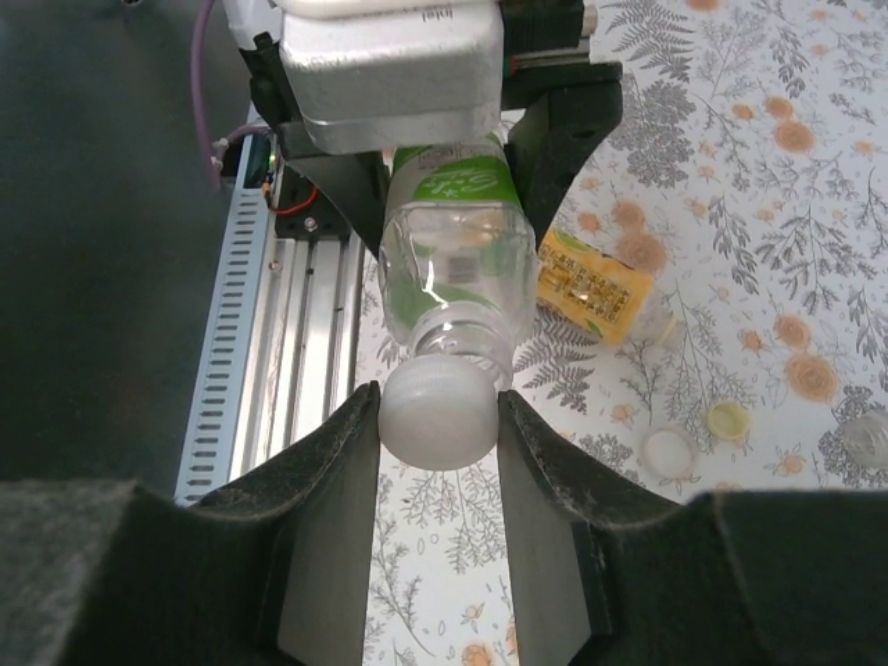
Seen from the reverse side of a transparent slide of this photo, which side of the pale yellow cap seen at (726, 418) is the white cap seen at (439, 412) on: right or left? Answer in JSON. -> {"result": "right"}
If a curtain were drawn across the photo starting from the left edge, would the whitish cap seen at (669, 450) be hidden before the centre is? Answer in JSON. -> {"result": "no"}
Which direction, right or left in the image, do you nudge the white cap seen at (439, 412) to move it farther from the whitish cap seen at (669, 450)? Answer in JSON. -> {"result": "left"}
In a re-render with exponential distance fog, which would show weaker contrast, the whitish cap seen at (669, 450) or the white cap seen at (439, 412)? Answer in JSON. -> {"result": "the whitish cap"}
